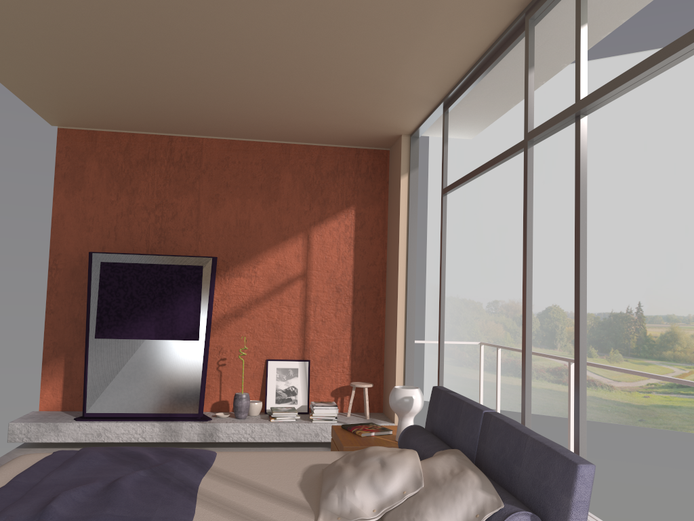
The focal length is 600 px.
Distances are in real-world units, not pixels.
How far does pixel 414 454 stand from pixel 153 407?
12.3 feet

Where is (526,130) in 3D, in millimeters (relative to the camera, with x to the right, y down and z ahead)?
(1017, -736, 3409)

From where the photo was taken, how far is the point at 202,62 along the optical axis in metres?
4.39

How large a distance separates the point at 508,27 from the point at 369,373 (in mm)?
3915

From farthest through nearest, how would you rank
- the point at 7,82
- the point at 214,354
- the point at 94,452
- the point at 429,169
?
the point at 429,169, the point at 214,354, the point at 7,82, the point at 94,452

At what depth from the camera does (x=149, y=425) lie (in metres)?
5.57

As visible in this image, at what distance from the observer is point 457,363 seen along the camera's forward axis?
2326cm

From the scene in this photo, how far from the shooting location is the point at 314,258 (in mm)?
6474

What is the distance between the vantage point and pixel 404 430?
3427 millimetres

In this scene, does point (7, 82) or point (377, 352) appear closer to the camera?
point (7, 82)

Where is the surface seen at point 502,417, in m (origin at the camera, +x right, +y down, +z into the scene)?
(0.68, 0.69, 2.63)

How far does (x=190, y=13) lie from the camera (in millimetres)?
3654

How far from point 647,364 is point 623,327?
4.56ft

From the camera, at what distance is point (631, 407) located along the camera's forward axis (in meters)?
20.0

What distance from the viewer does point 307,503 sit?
2.59 m

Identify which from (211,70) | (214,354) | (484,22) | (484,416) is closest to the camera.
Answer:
(484,416)

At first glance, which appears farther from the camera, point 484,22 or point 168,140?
point 168,140

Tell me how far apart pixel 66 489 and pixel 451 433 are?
1830mm

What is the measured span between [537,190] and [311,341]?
1776 centimetres

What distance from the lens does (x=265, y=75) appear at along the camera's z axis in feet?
15.2

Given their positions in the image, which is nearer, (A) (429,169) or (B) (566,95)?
(B) (566,95)

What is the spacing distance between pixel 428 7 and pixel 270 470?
2.71m

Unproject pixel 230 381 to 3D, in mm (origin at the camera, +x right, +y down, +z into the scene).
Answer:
(-1212, 1262, 6268)
